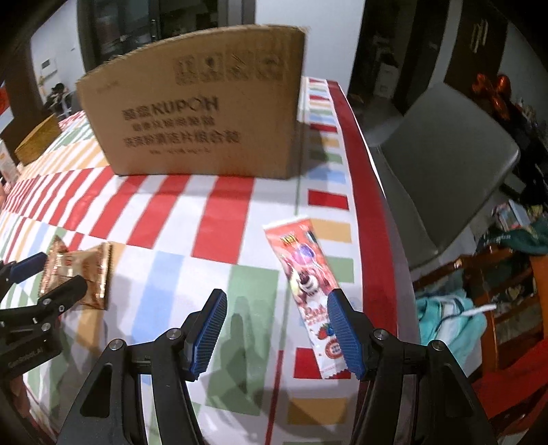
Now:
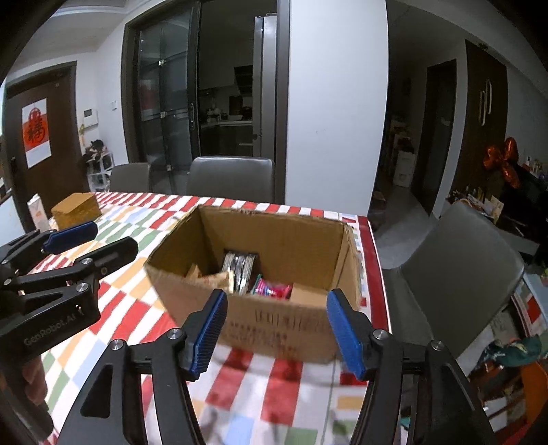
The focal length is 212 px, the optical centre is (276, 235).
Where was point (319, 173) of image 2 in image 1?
hidden
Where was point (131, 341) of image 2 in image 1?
[68, 206]
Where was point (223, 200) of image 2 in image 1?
hidden
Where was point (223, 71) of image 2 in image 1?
out of view
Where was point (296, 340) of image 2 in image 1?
[230, 108]
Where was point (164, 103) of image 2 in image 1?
[124, 29]
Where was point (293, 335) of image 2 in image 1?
[224, 95]
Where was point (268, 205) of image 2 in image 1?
hidden
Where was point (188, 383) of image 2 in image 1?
[112, 225]
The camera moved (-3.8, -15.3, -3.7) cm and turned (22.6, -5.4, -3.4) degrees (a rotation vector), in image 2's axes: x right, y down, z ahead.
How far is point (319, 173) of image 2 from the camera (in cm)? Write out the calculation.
Same point in image 1: hidden, so can't triangulate
Estimated depth ≈ 131.5 cm
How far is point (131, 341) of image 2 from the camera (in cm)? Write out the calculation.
Same point in image 1: (68, 206)
Lens distortion: too large to triangulate
Estimated depth ≈ 25.7 cm
